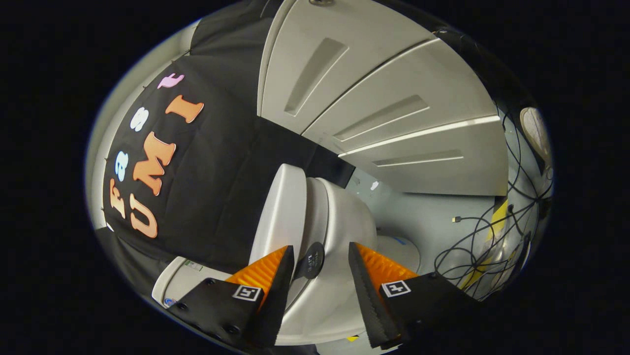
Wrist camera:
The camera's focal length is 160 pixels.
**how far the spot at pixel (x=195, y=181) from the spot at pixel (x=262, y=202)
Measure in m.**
0.494

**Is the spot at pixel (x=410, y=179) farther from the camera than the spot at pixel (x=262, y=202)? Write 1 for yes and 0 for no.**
0

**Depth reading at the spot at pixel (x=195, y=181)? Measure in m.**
0.802

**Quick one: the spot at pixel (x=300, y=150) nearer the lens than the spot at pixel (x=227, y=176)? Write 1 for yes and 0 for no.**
0

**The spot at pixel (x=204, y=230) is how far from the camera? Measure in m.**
0.893

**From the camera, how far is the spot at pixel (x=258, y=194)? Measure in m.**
1.020

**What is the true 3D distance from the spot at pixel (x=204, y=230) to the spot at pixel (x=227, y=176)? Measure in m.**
0.501

